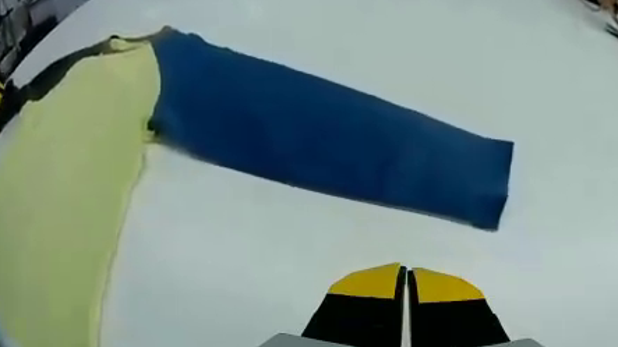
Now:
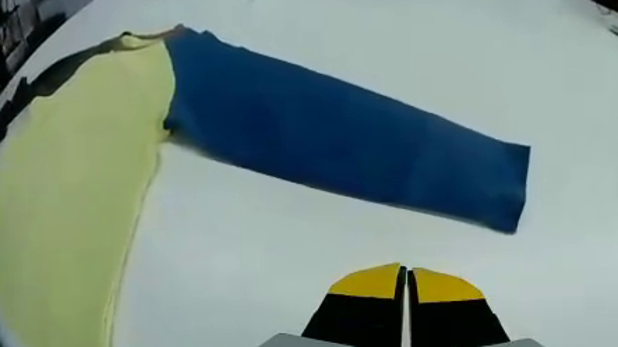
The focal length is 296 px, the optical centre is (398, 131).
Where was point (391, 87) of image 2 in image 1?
[376, 86]
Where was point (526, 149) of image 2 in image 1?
[510, 145]
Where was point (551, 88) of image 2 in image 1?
[539, 85]
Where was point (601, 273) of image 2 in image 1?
[591, 271]
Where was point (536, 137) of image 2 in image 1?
[520, 133]
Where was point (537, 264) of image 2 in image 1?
[524, 262]
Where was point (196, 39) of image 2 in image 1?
[182, 41]
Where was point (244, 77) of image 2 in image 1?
[231, 78]
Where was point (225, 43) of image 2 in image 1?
[211, 45]
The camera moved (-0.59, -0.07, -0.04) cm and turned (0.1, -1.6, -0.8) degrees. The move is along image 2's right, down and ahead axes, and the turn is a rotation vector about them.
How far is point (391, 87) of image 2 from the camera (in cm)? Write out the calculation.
Same point in image 1: (376, 86)
Lens distortion: small
With the camera's turn undone = (376, 86) rotated by (-0.1, 1.6, 0.8) degrees = (385, 86)
Disparity in x = 385 − 391 = -6 px, too small to triangulate
Depth ≈ 27.7 cm
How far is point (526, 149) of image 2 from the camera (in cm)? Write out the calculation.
Same point in image 1: (510, 145)
Lens distortion: too large to triangulate
Depth ≈ 23.7 cm
